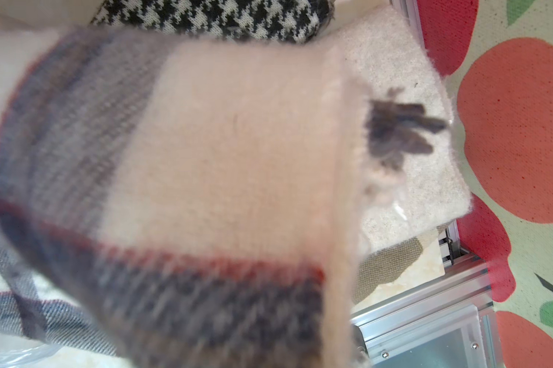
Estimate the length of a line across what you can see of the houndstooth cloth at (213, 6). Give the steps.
Real size ≈ 21.8 cm
Edge pixels: (101, 6), (332, 6)
Apparent size = 332 - 101 = 231 px
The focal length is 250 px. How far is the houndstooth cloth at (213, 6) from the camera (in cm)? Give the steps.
Distance from the camera = focal length · real size / apparent size = 250 · 21.8 / 231 = 23.6 cm
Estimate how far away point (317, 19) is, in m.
0.241
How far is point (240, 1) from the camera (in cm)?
23.6
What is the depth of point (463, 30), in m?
0.283
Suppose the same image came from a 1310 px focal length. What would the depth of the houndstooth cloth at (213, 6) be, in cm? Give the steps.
Distance from the camera = focal length · real size / apparent size = 1310 · 21.8 / 231 = 123.6 cm
